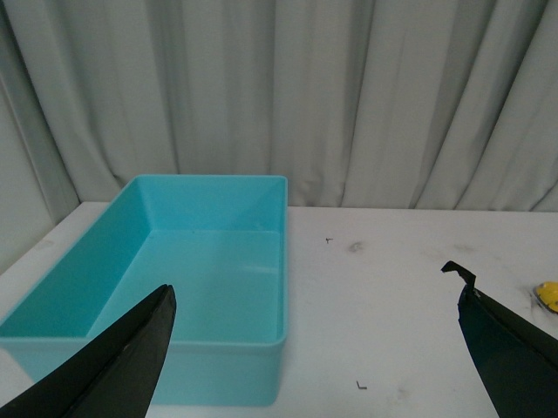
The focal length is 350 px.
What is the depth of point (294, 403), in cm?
34.1
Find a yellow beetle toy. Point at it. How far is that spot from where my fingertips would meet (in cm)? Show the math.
Where the fingertips would meet: pixel (309, 287), depth ≈ 10.2 cm
Yellow beetle toy: pixel (548, 297), depth ≈ 43.7 cm
Forward = object depth - fingertip depth = 43.7 - 10.2 = 33.5 cm
Right of the fingertips ≈ 33.3 cm
Down from the fingertips ≈ 8.4 cm
Distance = √(forward² + right² + down²) = √(33.5² + 33.3² + 8.4²) = 48.0 cm
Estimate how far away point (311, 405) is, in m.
0.339
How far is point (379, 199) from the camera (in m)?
0.581
